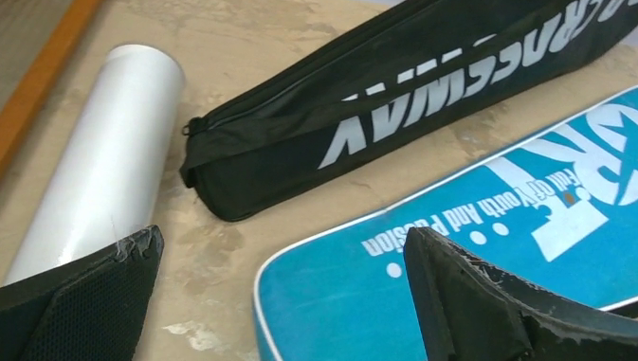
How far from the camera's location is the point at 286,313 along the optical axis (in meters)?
0.247

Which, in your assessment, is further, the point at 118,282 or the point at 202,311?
the point at 202,311

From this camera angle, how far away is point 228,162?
257mm

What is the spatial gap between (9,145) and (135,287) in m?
0.239

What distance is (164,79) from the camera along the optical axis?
30.6 centimetres

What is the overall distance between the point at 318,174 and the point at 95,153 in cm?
15.6

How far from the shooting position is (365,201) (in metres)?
0.347

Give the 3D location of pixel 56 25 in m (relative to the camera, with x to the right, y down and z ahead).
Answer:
(-0.259, -0.153, 0.389)

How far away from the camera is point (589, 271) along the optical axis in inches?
12.32

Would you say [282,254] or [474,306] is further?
[282,254]

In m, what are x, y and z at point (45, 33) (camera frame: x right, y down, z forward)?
(-0.263, -0.141, 0.379)

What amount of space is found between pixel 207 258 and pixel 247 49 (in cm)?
24.3

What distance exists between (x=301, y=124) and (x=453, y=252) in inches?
6.76

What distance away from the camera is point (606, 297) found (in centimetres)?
30.5

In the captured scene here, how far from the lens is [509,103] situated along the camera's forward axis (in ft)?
1.552

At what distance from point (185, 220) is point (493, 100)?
1.096 ft

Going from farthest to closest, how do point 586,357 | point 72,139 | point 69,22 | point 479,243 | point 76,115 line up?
point 69,22 → point 76,115 → point 479,243 → point 72,139 → point 586,357

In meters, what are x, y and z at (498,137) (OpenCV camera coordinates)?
(0.190, -0.045, 0.432)

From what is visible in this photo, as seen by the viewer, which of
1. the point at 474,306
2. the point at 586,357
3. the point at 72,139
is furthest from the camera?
the point at 72,139

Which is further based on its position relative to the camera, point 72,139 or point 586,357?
point 72,139

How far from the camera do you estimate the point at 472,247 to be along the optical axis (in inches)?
11.75

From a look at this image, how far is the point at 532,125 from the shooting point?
0.457 m

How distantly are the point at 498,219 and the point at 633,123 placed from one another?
25.7cm
